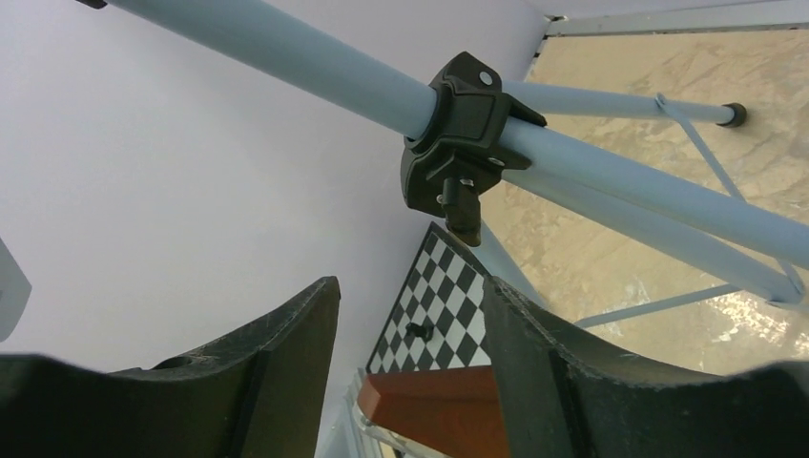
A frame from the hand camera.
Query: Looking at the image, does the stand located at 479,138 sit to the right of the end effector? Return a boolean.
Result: true
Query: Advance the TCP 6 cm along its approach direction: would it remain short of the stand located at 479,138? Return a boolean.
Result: false
